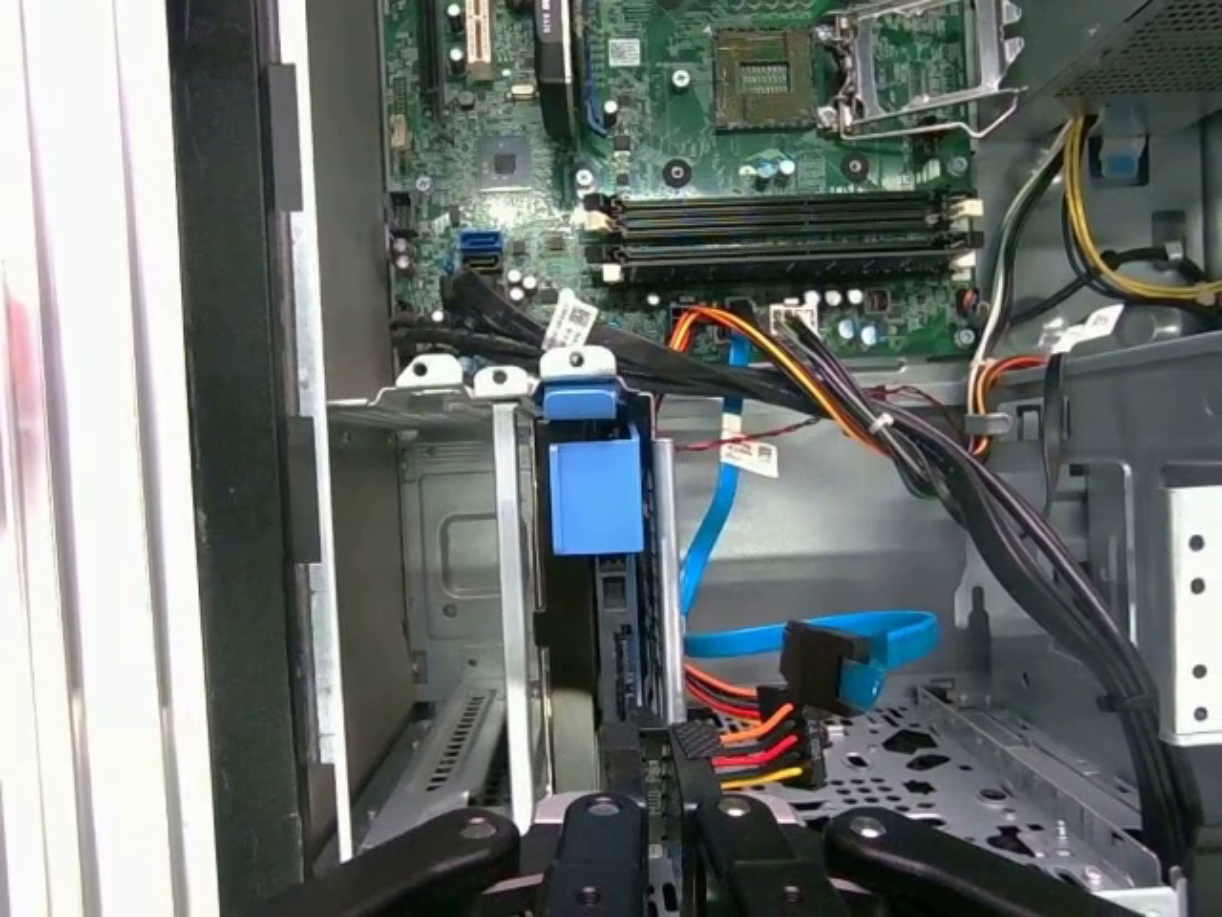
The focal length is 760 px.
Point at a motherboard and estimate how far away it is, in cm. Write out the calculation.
Pixel: (642, 157)
Opposite edges: (388, 179), (972, 179)
Span in the image = 972 − 388 = 584 px
Real span ≈ 24.5 cm
Depth = focal length × real span ÷ span in the image = 760 × 24.5 ÷ 584 = 31.9 cm
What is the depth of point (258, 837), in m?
0.16
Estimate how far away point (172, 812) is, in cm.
33.7
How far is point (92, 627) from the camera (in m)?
0.33
